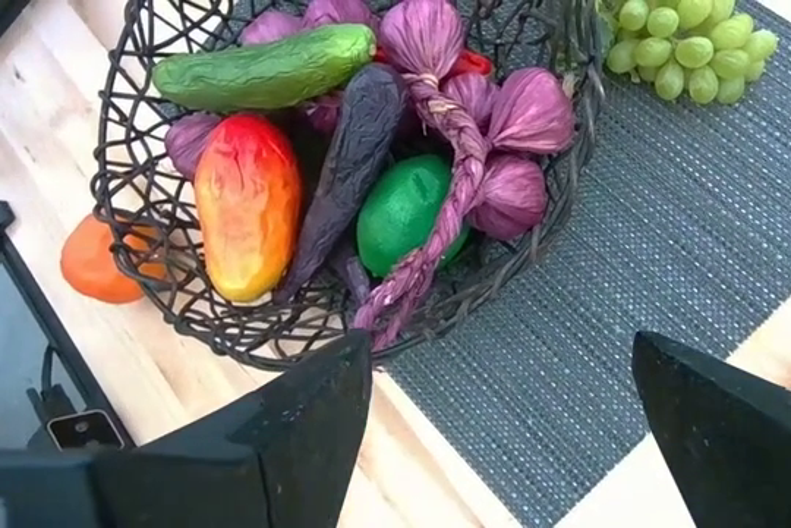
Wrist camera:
1. How far is the dark purple eggplant at (375, 90) from the end effector fingertips?
0.161m
2. Left or right: which way must the jaws travel to line up with the basket at (525, 31)?
Right
3. How far is the green cucumber at (265, 75) from the end effector fingertips?
0.248m
4. How far must you still advance to be level with the basket at (525, 31)?
0.260m
